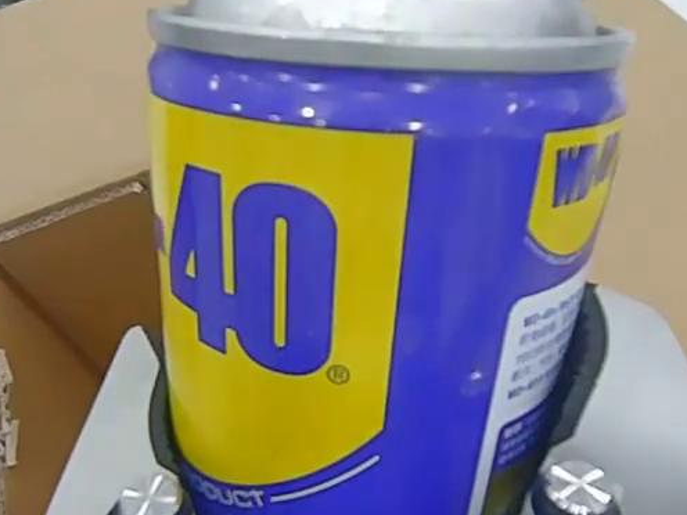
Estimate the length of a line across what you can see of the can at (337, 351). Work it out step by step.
Actual size: about 5.6 cm
Edge pixels: (164, 351), (564, 351)
Apparent size = 564 - 164 = 400 px
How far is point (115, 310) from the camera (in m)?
0.375
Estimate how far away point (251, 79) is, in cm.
6.9
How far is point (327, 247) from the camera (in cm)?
7.3
